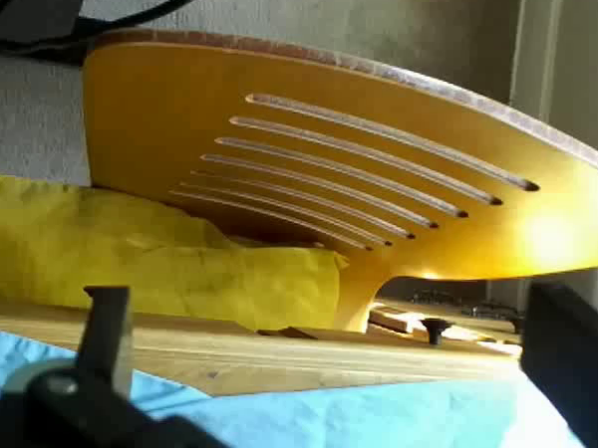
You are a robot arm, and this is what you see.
What's the depth of the point at <342, 368> in this frame? 19 inches.
What's the depth of the point at <360, 246> in this frame? 29 inches.
What's the depth of the point at <391, 1> in this frame? 60 inches.
What's the depth of the cloth at <350, 426> in this frame? 18 inches.
What's the depth of the point at <402, 78> in this frame? 18 inches.
What's the depth of the point at <494, 195> in this frame? 22 inches.
